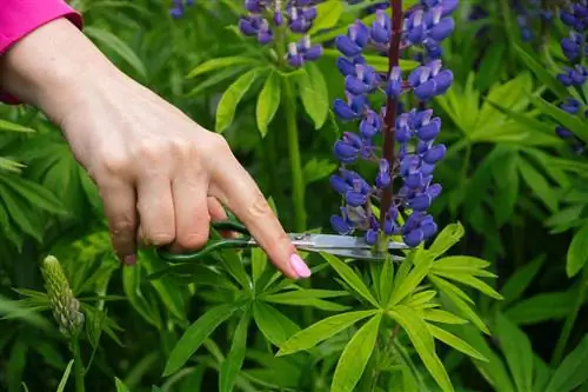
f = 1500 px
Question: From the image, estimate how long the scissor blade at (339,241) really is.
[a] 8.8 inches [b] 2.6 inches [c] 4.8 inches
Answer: b

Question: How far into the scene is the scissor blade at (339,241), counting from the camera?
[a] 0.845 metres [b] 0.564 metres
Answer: a

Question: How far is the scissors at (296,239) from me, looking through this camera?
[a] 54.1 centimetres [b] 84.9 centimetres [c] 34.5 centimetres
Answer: b

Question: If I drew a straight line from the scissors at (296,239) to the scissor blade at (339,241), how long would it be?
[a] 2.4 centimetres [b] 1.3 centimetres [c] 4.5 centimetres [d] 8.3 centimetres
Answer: a

